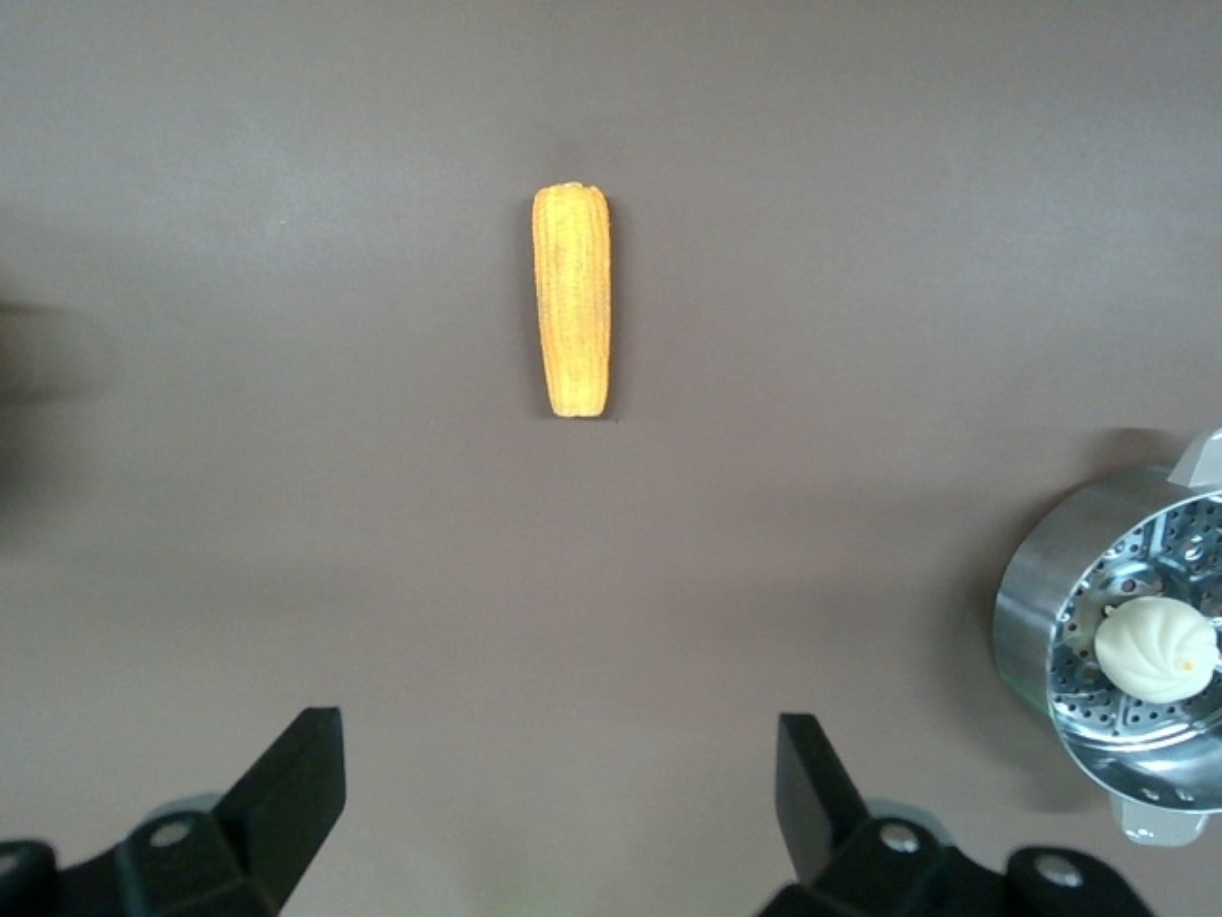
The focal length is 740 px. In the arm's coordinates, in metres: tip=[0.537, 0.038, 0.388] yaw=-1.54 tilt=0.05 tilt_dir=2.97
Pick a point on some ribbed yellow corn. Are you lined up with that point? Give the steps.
Ribbed yellow corn: at (569, 214)
Spot straight below the gripper: (601, 453)
Error right in the image ≈ -0.017 m
Error up in the image ≈ 0.163 m
Image right, in the arm's axes = (cos(yaw), sin(yaw)) = (cos(-1.54), sin(-1.54)) = (0.031, -1.000)
Image up, in the arm's axes = (-sin(yaw), cos(yaw)) = (1.000, 0.031)
Move = error right × image right + error up × image up = -0.017 × (0.031, -1.000) + 0.163 × (1.000, 0.031) = (0.162, 0.022) m
Target = tip + move = (0.537, 0.038) + (0.162, 0.022) = (0.699, 0.060) m
Length of the move = √(0.162² + 0.022²) = 0.163 m
Lined up (within 0.02 m)? 0.163 ≥ 0.02, so no
